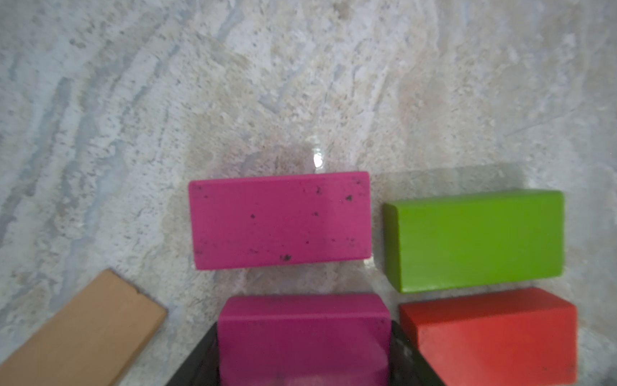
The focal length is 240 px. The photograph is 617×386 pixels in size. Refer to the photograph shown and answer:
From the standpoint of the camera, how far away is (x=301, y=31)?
3.56 inches

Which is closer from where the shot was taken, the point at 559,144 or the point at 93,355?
the point at 93,355

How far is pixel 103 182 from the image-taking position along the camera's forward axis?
91 millimetres

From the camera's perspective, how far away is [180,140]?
91 mm

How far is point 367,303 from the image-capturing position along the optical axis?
9.1 cm

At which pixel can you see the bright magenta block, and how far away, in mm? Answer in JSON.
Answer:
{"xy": [281, 220], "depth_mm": 81}

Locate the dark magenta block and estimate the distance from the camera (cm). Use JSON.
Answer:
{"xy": [303, 355], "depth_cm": 8.3}

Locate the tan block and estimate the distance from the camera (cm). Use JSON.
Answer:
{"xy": [67, 344], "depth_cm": 7.8}

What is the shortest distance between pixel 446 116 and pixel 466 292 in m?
0.07

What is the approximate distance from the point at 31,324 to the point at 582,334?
231mm

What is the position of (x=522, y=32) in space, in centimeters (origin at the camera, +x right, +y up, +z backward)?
(8.3, 5.8, -9.5)

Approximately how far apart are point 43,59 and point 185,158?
5.9 cm

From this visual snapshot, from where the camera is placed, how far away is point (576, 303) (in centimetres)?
10.6

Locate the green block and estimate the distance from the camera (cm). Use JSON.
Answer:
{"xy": [477, 241], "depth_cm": 8.5}

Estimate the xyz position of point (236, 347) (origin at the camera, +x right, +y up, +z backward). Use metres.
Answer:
(-0.024, -0.049, -0.082)

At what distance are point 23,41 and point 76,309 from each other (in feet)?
0.30

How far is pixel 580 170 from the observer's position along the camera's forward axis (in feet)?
0.33

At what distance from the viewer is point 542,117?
9.8 cm

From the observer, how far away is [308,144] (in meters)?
0.09

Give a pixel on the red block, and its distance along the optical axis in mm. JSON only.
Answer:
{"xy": [489, 342], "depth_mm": 89}
